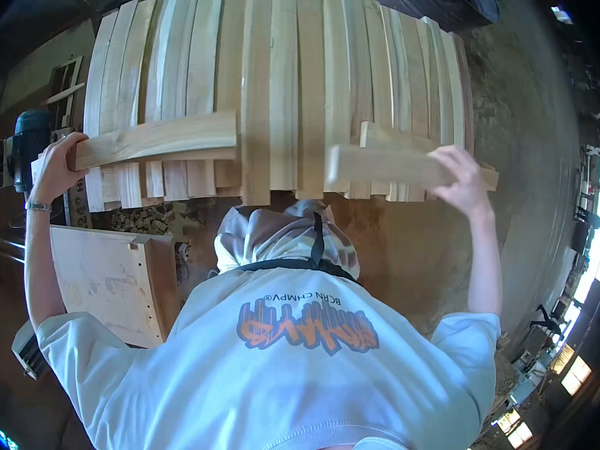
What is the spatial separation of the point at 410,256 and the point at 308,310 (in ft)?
5.379

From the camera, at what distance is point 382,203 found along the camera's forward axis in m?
1.480

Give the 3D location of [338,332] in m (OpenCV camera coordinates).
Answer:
(0.050, 0.133, 0.263)

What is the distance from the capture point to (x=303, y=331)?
24.6 centimetres

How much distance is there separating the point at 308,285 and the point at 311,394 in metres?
0.204

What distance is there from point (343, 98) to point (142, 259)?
589 mm

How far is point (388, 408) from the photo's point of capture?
0.150 m

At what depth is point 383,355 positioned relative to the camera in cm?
22.6

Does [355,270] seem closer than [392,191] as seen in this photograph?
No

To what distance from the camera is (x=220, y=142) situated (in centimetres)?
27.0

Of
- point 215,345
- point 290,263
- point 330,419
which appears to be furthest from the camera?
point 290,263

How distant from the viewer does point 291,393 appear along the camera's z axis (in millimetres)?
160

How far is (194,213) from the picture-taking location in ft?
4.186

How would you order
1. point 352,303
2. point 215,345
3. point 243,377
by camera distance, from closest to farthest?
point 243,377 → point 215,345 → point 352,303

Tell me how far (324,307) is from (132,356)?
0.875ft

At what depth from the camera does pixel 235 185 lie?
37.8 centimetres

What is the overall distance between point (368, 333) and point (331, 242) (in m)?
0.242

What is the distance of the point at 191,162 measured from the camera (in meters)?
0.344

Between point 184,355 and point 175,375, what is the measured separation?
36mm

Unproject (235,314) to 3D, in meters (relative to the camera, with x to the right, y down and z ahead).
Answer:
(-0.084, 0.117, 0.278)

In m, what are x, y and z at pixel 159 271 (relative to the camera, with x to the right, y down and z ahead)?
(-0.384, 0.129, 0.541)

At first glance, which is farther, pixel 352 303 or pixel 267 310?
pixel 352 303

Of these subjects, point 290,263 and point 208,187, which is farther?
point 290,263
